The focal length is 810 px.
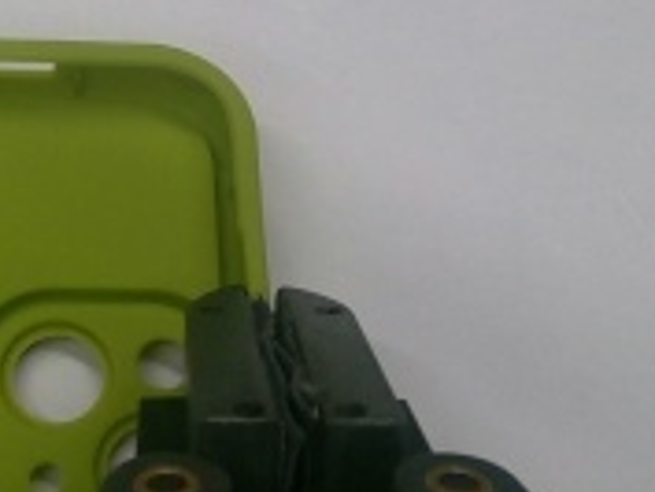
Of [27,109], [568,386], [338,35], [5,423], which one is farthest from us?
[338,35]

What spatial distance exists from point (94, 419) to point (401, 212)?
66mm

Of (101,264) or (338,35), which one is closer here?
(101,264)

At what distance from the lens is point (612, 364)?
138 millimetres

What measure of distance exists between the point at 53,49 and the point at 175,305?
1.55 inches

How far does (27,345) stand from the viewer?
0.096 metres

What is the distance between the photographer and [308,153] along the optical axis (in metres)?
0.140

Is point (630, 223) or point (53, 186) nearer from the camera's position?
point (53, 186)

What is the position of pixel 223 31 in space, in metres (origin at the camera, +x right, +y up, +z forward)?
(-0.019, 0.039, 0.147)

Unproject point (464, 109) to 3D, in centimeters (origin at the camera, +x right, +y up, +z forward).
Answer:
(2.4, 2.5, 15.5)

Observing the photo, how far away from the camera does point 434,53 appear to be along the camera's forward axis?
0.159 meters

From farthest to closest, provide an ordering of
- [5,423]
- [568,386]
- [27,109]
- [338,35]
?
1. [338,35]
2. [568,386]
3. [27,109]
4. [5,423]

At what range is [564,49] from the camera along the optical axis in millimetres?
169

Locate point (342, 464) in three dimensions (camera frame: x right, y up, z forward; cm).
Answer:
(0.1, -2.0, 7.3)

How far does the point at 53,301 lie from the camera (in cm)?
10.0

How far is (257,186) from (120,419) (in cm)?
3.7

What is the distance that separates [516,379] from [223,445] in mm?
73

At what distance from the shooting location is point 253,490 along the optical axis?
0.071 meters

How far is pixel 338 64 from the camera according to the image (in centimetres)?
15.1

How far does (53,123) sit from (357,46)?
63 millimetres

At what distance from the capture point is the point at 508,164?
151 mm

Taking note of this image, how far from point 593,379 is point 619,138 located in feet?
0.163

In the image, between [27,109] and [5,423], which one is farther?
[27,109]
